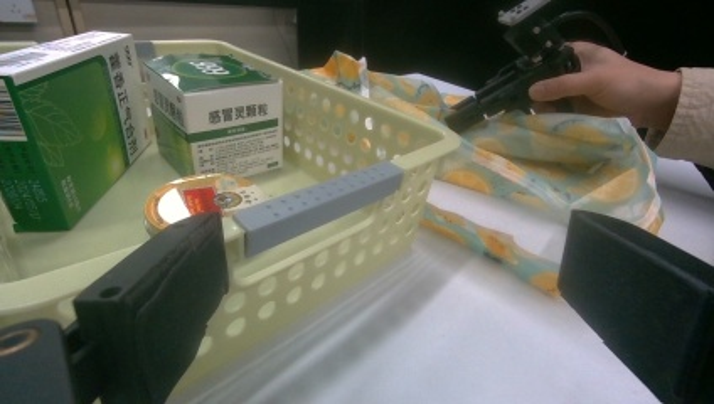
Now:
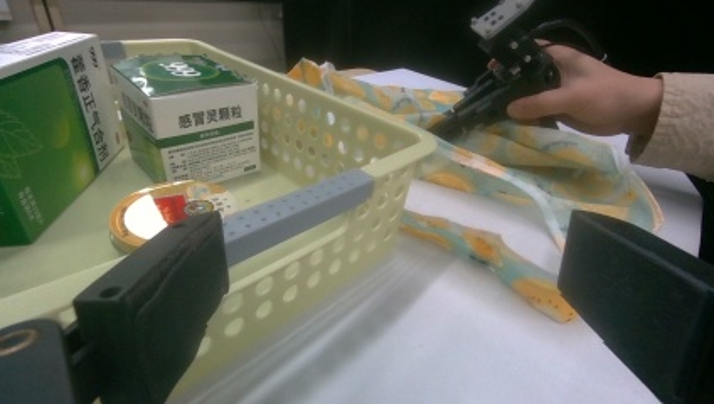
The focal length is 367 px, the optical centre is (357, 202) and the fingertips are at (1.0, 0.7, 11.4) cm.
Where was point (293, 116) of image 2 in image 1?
[317, 115]
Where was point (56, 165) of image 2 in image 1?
[93, 157]
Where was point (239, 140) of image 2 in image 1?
[264, 137]
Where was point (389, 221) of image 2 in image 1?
[412, 215]
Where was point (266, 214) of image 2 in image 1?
[293, 204]
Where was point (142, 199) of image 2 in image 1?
[172, 190]
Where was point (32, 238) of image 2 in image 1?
[71, 224]
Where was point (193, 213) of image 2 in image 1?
[222, 205]
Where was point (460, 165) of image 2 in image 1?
[480, 166]
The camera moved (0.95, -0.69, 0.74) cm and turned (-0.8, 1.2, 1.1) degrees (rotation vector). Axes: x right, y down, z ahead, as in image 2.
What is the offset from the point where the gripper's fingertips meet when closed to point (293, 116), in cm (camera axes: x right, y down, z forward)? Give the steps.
In image 1: (317, 115)
Lens distortion: small
Corrected for the turn = (317, 115) rotated by (0.8, -1.2, -1.1) degrees = (307, 110)
Parallax in x = 307 - 293 = 14 px
Pixels from centre = 307 - 357 = -50 px
Depth = (focal length * move right - pixels from centre * move ahead) / parallax = (367 * 0.95 - (-50) * 0.74) / 14 = (348.65 - (-37)) / 14 = 385.65 / 14 = 27.5 cm
Right of the camera = (x - centre x) * depth / focal length = (293 - 357) * 27.5 / 367 = -4.8 cm
Down from the camera = (y - centre y) * depth / focal length = (116 - 202) * 27.5 / 367 = -6.4 cm
Offset = (right, down, depth) - fingertips = (-4.8, -6.4, 27.5) - (1.0, 0.7, 11.4) = (-5.8, -7.1, 16.1) cm
Between the fingers? no
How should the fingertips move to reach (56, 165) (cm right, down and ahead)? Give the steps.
In image 1: (93, 157)
Lens distortion: small
Corrected for the turn = (93, 157) rotated by (0.8, -1.2, -1.1) degrees = (80, 156)
Parallax in x = 80 - 56 = 24 px
Pixels from centre = 80 - 357 = -277 px
Depth = (focal length * move right - pixels from centre * move ahead) / parallax = (367 * 0.95 - (-277) * 0.74) / 24 = (348.65 - (-204.98)) / 24 = 553.63 / 24 = 23.1 cm
Right of the camera: about -19.2 cm
Down from the camera: about -2.3 cm
Offset = (right, down, depth) - fingertips = (-19.2, -2.3, 23.1) - (1.0, 0.7, 11.4) = (-20.2, -3.0, 11.7) cm
Between the fingers? no
